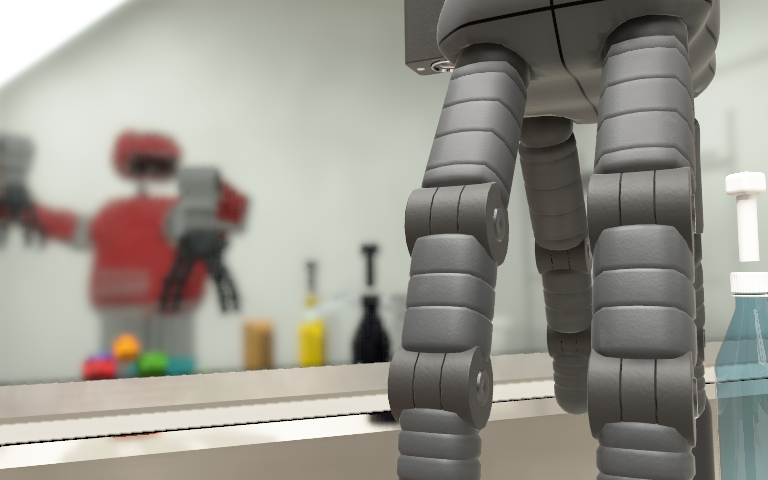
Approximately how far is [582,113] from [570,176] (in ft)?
0.078

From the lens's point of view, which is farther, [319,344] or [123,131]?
[319,344]

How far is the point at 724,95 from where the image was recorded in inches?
39.93

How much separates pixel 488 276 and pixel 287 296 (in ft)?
2.147

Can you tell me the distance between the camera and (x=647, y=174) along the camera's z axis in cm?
12.8

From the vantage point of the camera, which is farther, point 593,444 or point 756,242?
point 593,444

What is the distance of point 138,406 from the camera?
713 mm

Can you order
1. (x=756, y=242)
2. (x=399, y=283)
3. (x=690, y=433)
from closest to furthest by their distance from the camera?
(x=690, y=433), (x=756, y=242), (x=399, y=283)

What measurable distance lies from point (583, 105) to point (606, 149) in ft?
0.252

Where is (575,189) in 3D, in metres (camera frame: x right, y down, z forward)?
(0.064, -0.017, 0.234)

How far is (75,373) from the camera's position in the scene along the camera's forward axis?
0.700 metres

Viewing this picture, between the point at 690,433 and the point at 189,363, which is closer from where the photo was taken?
the point at 690,433

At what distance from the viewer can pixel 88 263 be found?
0.710 m

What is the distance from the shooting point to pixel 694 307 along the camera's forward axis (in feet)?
0.400

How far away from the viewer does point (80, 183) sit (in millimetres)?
713

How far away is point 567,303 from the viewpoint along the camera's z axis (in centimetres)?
25.0

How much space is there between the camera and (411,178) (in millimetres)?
838

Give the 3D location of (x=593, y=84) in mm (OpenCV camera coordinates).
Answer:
(56, -42, 186)

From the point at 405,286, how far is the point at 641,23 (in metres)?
0.681

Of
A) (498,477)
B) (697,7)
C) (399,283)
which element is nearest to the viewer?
(697,7)

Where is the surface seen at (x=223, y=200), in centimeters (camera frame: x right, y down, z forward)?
(-17.5, -4.3, 76.0)

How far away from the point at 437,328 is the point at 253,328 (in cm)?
65.4

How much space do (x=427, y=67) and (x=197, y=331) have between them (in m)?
0.586
